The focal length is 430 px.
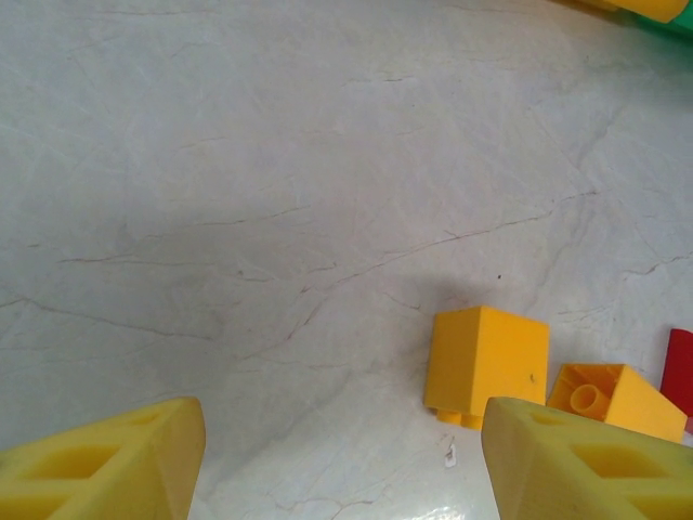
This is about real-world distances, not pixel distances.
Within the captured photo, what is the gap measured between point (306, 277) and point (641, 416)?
144 mm

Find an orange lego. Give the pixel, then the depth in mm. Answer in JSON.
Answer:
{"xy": [485, 364], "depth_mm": 148}

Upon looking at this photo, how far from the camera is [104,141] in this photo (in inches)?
5.97

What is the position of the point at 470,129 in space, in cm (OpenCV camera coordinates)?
(6.5, -6.5, 21.0)

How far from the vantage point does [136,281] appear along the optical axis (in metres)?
0.146

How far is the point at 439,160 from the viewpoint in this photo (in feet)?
0.655

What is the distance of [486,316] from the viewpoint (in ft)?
0.500

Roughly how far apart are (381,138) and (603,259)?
13.5 centimetres

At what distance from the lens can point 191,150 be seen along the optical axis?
16.1cm

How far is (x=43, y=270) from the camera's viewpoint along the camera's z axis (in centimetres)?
13.7

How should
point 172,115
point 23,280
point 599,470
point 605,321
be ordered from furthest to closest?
point 605,321 > point 172,115 > point 23,280 > point 599,470

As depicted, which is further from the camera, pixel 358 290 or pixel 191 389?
pixel 358 290

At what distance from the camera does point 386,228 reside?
7.18 inches

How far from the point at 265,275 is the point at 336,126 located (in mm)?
73

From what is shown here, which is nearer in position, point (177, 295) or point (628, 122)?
point (177, 295)

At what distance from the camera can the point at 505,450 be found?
0.270 feet

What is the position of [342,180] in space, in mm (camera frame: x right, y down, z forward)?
(1, -34, 180)

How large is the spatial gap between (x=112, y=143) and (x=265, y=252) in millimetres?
68
